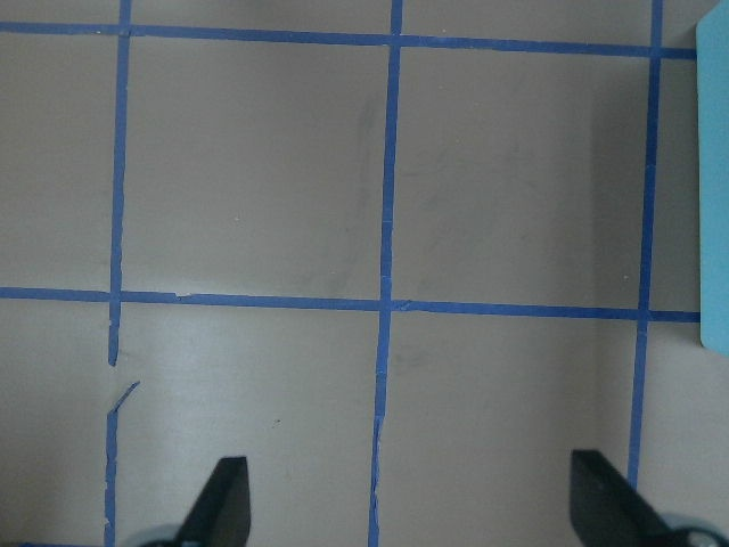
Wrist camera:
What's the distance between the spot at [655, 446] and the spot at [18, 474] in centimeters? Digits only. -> 59.4
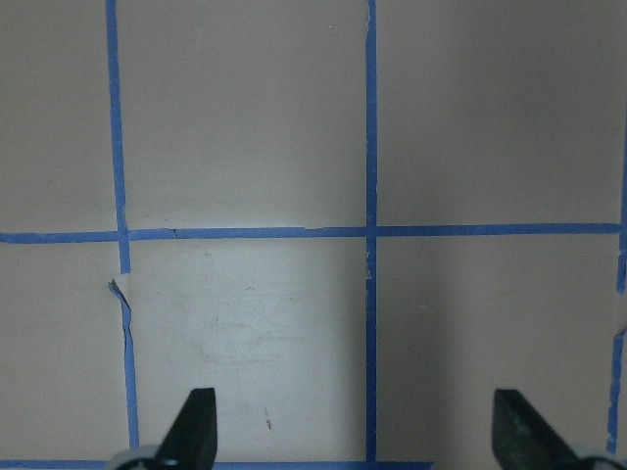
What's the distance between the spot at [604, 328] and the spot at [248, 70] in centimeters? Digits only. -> 42.3
